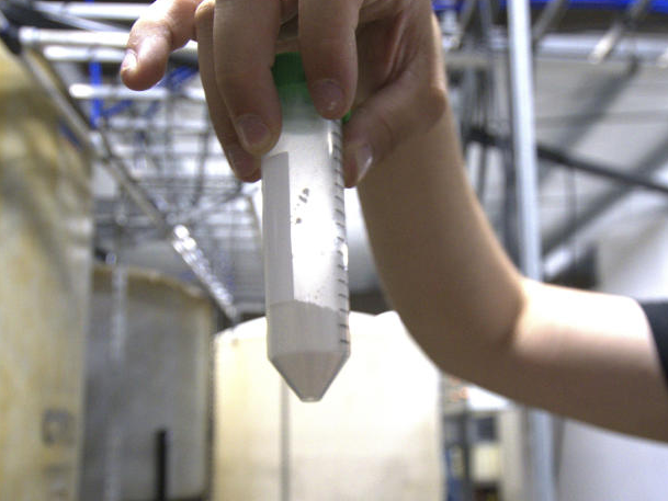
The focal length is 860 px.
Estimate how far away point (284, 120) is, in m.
0.293
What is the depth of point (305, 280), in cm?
27.1
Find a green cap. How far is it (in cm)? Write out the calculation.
Location: (294, 80)
Edges: (273, 59), (343, 124)
Size in the image = √((343 − 273)² + (124 − 59)²) = 96 px
Actual size ≈ 3.3 cm
Depth = focal length × actual size ÷ size in the image = 860 × 3.3 ÷ 96 = 29.6 cm
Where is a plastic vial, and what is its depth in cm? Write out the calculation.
Location: (305, 240)
Edges: (295, 53), (312, 398)
Size in the image = √((312 − 295)² + (398 − 53)²) = 345 px
Actual size ≈ 11.1 cm
Depth = focal length × actual size ÷ size in the image = 860 × 11.1 ÷ 345 = 27.7 cm
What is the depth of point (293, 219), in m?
0.276
